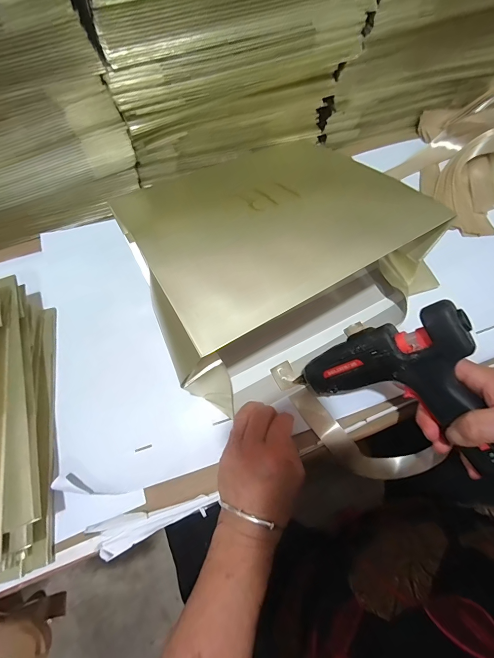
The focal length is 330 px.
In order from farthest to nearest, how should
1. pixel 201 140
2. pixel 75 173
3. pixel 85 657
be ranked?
pixel 85 657, pixel 201 140, pixel 75 173

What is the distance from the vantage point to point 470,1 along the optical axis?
0.471m

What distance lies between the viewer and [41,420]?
1.245 feet

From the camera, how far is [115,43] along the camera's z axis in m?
0.337

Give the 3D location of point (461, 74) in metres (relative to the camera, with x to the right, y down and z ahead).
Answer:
(0.334, -0.395, 0.519)

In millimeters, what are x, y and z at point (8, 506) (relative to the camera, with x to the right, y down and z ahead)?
(-217, 162, 305)

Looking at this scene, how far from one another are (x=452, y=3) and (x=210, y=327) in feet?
1.947

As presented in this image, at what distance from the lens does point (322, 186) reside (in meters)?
0.399

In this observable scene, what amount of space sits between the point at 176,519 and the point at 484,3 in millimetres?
772

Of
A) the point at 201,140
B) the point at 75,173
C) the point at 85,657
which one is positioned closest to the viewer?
the point at 75,173

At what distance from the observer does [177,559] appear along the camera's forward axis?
17.28 inches

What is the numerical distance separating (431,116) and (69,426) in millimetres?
753

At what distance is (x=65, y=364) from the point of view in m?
0.426

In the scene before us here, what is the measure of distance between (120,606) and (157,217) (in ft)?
3.013

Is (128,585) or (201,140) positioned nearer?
(201,140)

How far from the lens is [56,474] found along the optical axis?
0.352 meters

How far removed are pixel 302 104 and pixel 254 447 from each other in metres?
0.502

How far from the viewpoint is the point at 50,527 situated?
1.092ft

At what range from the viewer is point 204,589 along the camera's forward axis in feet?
0.892

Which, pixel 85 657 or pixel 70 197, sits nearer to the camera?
pixel 70 197

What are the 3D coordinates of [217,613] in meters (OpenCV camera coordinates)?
(-0.023, 0.220, 0.260)

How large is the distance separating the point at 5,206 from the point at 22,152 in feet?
0.310

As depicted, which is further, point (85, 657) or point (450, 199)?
point (85, 657)
